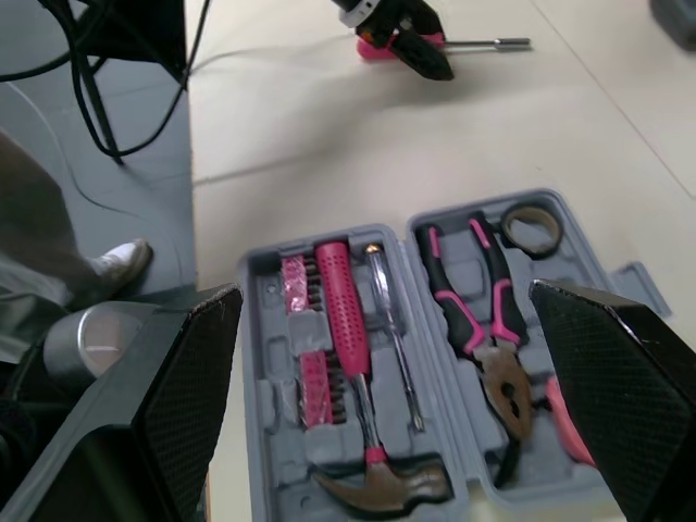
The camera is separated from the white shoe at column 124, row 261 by 116.5 centimetres.
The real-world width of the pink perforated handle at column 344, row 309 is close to 2.3 centimetres.
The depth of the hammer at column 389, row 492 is 23.6 centimetres.
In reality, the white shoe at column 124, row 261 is 9.8 centimetres wide.
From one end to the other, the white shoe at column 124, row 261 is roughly 15.3 centimetres.
